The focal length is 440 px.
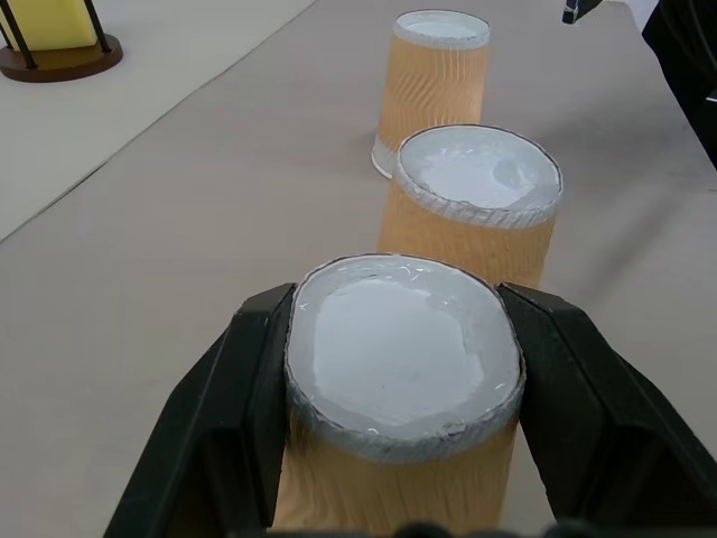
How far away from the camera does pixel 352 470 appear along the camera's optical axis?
0.071 meters

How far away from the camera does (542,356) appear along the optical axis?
75 millimetres

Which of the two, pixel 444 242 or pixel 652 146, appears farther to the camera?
pixel 652 146

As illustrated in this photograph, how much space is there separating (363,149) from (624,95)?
0.797ft

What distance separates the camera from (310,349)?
3.13 inches

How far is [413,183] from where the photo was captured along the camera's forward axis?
12.6 cm

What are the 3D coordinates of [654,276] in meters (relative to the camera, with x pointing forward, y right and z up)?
(0.214, 0.145, -0.003)

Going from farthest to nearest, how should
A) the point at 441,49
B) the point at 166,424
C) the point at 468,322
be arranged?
the point at 441,49 > the point at 468,322 > the point at 166,424

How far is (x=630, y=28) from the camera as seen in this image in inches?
19.32

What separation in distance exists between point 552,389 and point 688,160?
30.9 centimetres

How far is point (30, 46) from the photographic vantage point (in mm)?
366

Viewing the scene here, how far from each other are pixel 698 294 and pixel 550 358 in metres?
0.185

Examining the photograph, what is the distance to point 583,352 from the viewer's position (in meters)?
0.067

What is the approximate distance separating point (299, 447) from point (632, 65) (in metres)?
0.489

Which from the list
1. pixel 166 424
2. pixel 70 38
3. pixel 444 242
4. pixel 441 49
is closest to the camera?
pixel 166 424

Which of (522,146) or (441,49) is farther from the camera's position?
(441,49)

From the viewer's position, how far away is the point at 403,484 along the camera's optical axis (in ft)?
0.233

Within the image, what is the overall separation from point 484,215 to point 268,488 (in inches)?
3.31

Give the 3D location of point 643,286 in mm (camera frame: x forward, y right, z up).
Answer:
(209, 136, -8)

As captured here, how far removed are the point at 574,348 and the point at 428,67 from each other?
0.638 feet

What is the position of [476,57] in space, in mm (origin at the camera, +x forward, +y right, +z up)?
(228, 61, 110)

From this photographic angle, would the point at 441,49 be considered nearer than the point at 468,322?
No

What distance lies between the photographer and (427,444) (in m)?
0.066
